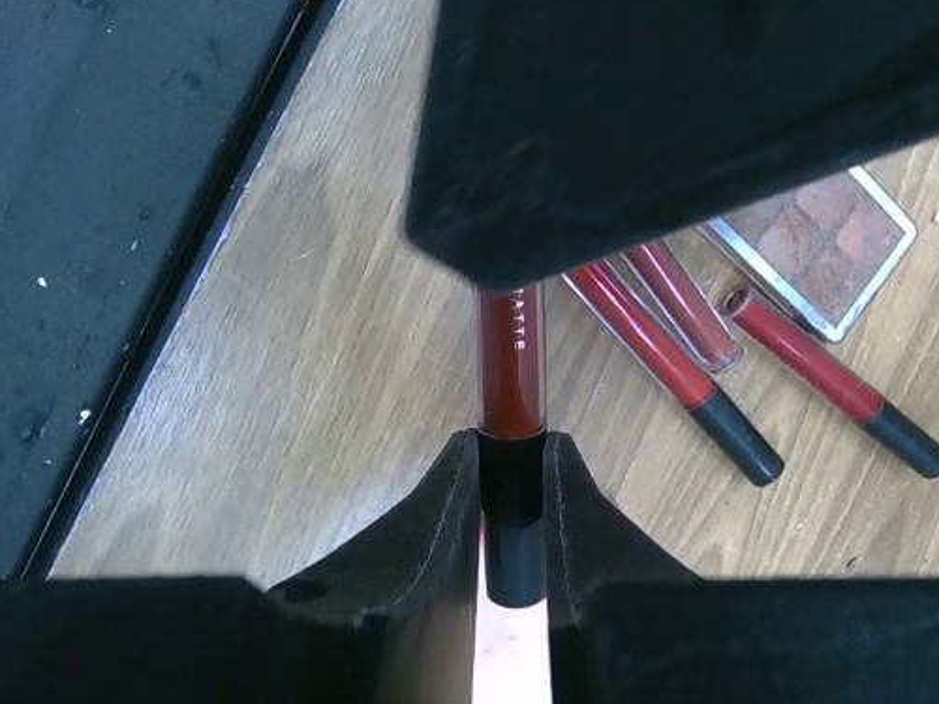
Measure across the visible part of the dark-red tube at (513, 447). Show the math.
Physical size ~ 1.2 cm
Endpoints: (479, 447), (541, 447)
Size in pixels = 541 - 479 = 62 px
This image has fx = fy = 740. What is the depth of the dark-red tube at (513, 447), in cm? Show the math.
Distance = focal length * physical size / size in pixels = 740 * 1.2 / 62 = 14.3 cm
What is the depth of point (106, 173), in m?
0.19
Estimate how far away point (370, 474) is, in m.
0.22
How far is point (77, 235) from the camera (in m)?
0.19
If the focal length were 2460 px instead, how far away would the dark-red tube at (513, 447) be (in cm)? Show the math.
Distance = focal length * physical size / size in pixels = 2460 * 1.2 / 62 = 47.6 cm
